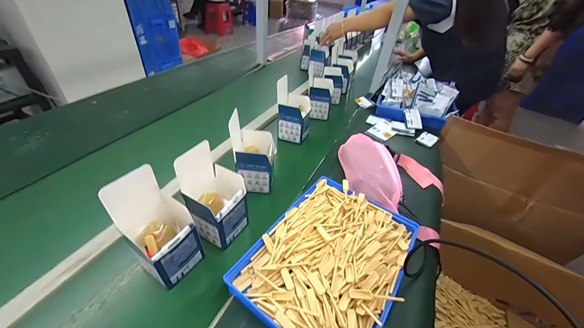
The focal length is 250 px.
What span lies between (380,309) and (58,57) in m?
2.215

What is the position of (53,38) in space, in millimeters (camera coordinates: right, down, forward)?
(-1482, -780, 1553)

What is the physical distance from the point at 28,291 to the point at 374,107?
102.2cm

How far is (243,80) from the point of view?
3.638ft

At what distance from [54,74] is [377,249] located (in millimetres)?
2172

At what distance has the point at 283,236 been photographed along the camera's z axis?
1.513 ft

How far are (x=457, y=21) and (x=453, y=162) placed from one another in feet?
2.019

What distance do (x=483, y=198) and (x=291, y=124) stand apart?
2.480 ft

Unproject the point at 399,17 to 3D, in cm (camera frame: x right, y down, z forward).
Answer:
(38.2, -52.0, 88.5)

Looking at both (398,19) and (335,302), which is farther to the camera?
(398,19)

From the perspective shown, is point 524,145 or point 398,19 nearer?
point 524,145

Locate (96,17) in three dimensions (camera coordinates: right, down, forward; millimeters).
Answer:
(-1357, -1018, 1735)

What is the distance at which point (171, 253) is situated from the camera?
1.279 feet

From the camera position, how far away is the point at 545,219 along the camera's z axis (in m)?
0.838

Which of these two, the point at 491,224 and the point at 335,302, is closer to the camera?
the point at 335,302

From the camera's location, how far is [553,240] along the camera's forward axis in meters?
0.865

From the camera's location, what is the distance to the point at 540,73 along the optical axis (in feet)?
4.504

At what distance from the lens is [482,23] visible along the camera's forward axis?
104.2cm

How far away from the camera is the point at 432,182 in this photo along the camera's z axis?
0.655m

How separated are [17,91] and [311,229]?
2.101 m

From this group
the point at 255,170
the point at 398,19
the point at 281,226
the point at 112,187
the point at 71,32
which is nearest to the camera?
the point at 112,187

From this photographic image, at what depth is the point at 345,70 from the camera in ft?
3.427

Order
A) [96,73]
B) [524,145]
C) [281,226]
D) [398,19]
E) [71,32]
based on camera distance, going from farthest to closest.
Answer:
[96,73], [71,32], [398,19], [524,145], [281,226]
